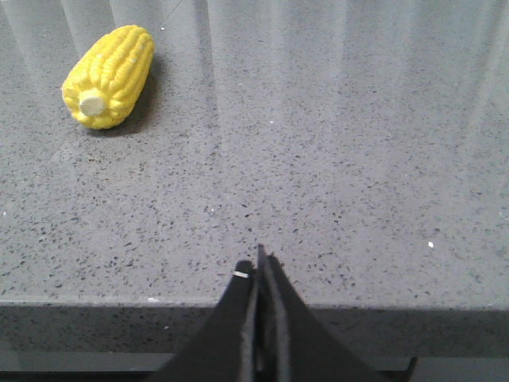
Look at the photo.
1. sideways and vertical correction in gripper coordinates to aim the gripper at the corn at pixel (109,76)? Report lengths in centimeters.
left: 10.2 cm, then up: 4.4 cm
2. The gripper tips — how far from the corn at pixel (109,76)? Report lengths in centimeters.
~21.1 cm
